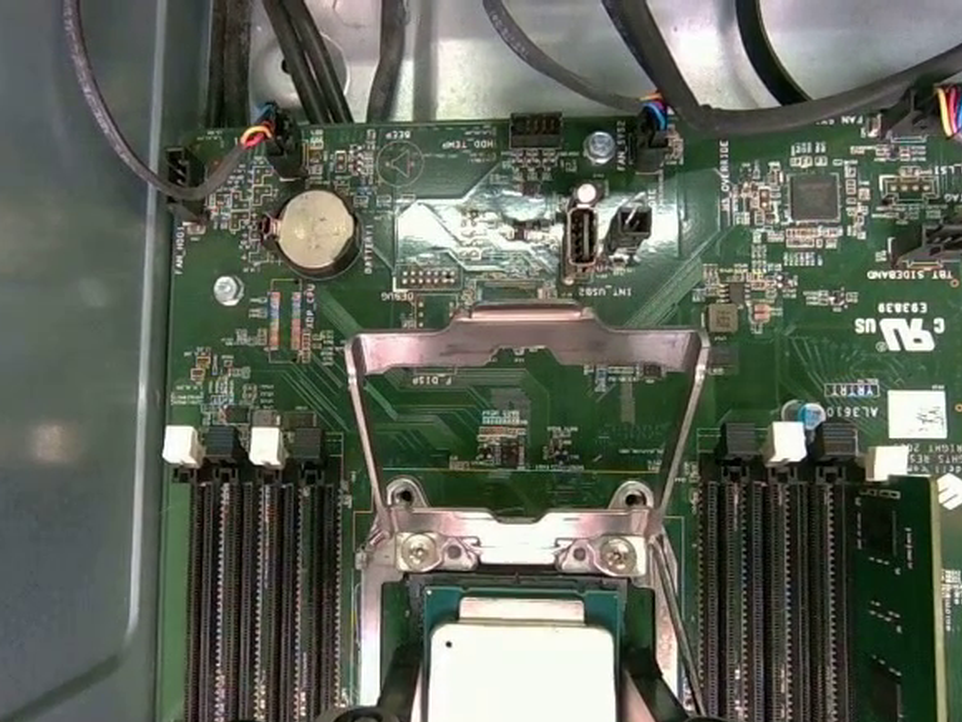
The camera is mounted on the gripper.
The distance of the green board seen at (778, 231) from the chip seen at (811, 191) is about 0.5 inches.
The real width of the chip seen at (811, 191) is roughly 0.4 inches.
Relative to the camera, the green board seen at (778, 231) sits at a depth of 6.3 inches.
